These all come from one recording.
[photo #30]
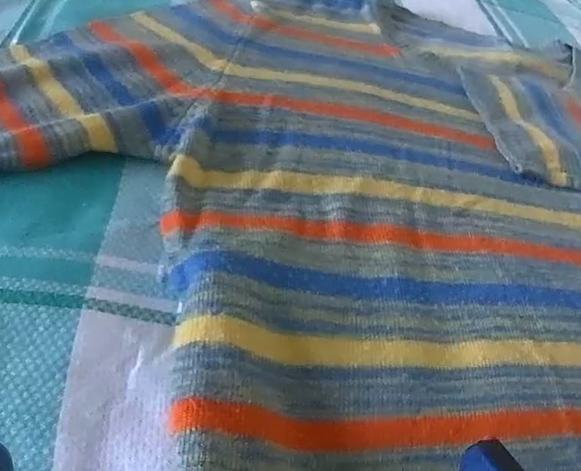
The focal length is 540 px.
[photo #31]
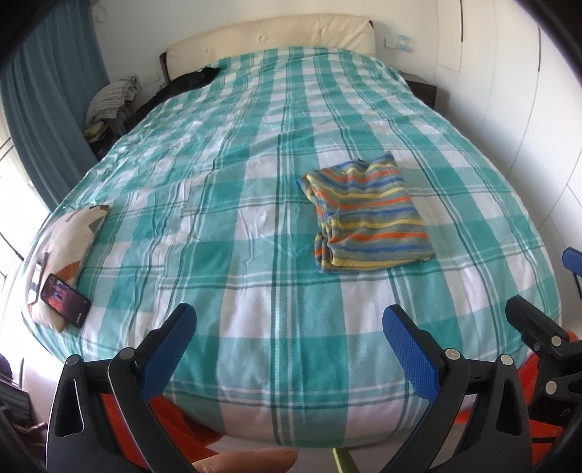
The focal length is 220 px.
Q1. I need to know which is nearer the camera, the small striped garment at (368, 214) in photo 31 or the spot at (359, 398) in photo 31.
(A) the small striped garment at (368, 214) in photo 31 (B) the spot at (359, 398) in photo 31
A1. (B)

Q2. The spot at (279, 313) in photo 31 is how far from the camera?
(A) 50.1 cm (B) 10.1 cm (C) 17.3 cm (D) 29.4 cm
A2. (D)

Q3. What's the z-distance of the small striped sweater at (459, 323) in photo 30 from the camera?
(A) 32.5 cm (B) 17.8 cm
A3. (B)

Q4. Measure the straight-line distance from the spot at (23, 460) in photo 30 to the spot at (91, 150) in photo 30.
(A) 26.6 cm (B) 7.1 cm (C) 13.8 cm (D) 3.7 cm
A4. (C)

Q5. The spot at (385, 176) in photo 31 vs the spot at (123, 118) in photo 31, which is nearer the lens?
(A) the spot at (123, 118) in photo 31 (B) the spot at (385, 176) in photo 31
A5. (B)

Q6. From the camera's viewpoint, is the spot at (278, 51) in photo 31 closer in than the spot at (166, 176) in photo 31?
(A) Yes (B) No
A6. (B)

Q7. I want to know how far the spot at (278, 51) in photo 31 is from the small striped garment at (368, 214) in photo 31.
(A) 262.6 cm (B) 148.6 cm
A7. (B)

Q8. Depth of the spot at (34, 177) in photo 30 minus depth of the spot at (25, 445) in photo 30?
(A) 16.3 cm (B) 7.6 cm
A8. (B)

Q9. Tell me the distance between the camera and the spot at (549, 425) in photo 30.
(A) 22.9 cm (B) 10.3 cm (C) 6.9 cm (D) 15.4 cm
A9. (D)

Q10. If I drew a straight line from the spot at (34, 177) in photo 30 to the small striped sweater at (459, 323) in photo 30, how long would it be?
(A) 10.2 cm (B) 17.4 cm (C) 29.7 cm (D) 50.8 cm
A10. (B)

